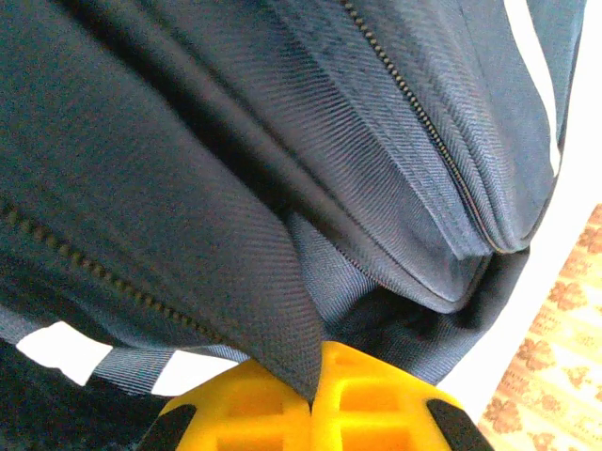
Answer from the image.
**If I drew a straight line from the spot at [578, 324] to the spot at [563, 400], how long would it be, in cm? Answer in JSON.**
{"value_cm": 15.1}

**The spot at [386, 411] and the spot at [563, 400]: which is further from the camera? Answer in JSON.**
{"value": "spot at [563, 400]"}

**the depth at the spot at [521, 388], in cm? Answer in JSON.**
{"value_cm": 72.8}

**Identify whichever of the spot at [390, 388] and the spot at [578, 324] lies farther from the camera. Answer in JSON.**
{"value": "spot at [578, 324]"}

